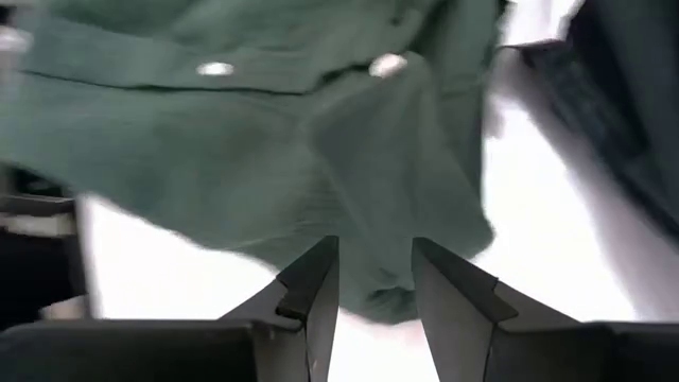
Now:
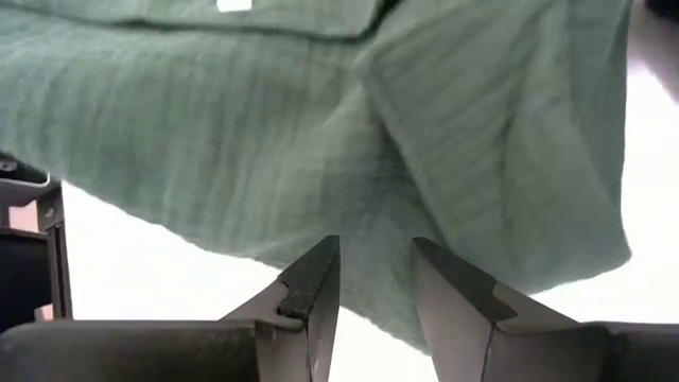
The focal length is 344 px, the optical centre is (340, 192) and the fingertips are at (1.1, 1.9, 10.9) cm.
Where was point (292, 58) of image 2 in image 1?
[261, 109]
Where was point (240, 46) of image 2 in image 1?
[224, 102]
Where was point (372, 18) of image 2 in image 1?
[317, 82]
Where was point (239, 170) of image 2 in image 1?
[230, 186]
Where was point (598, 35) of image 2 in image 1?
[465, 101]
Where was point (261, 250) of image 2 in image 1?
[245, 245]
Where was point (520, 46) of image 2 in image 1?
[407, 114]
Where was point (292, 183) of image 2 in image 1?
[271, 195]
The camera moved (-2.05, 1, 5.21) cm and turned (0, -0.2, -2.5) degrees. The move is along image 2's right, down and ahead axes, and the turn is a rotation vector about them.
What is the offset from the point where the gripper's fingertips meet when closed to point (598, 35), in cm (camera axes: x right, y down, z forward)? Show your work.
In image 1: (465, 101)
Lens distortion: small
Corrected for the turn = (465, 101) rotated by (0, 0.2, 2.5) degrees = (470, 106)
Parallax in x = 470 - 598 = -128 px
Pixels from centre = 470 - 340 = 130 px
Depth = (focal length * move right - pixels from centre * move ahead) / parallax = (344 * (-2.05) - 130 * 5.21) / (-128) = (-705.2 - 677.3) / (-128) = -1382.5 / (-128) = 10.8 cm
Right of the camera = (x - centre x) * depth / focal length = (598 - 340) * 10.8 / 344 = 8.1 cm
Down from the camera = (y - centre y) * depth / focal length = (35 - 192) * 10.8 / 344 = -4.9 cm
From the fingertips = (right, down, depth) - fingertips = (8.1, -4.9, 10.8) - (1.1, 1.9, 10.9) = (7.0, -6.8, -0.1) cm
If I closed now, would that point be between the fingertips? no
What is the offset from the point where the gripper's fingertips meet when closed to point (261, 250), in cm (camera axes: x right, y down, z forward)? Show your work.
In image 1: (245, 245)
Lens distortion: small
Corrected for the turn = (245, 245) rotated by (0, 0.2, 2.5) degrees = (244, 241)
Parallax in x = 244 - 261 = -17 px
Pixels from centre = 244 - 340 = -96 px
Depth = (focal length * move right - pixels from centre * move ahead) / parallax = (344 * (-2.05) - (-96) * 5.21) / (-17) = (-705.2 - (-500.16)) / (-17) = -205.04 / (-17) = 12.1 cm
Right of the camera = (x - centre x) * depth / focal length = (261 - 340) * 12.1 / 344 = -2.8 cm
Down from the camera = (y - centre y) * depth / focal length = (250 - 192) * 12.1 / 344 = 2.0 cm
From the fingertips = (right, down, depth) - fingertips = (-2.8, 2.0, 12.1) - (1.1, 1.9, 10.9) = (-3.9, 0.1, 1.2) cm
If I closed now, would that point be between the fingertips? maybe
